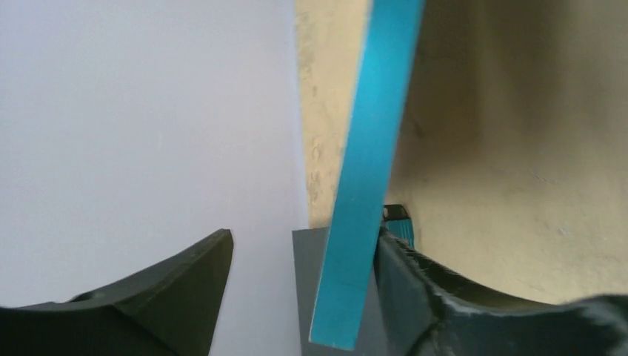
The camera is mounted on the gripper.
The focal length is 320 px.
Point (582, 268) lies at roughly 25.5 cm from the camera.
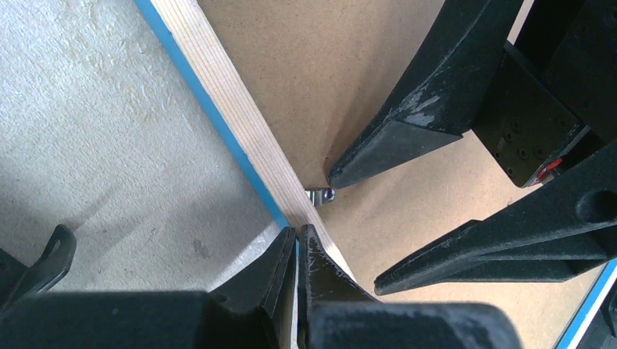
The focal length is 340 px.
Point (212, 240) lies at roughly 15.0 cm from the camera.
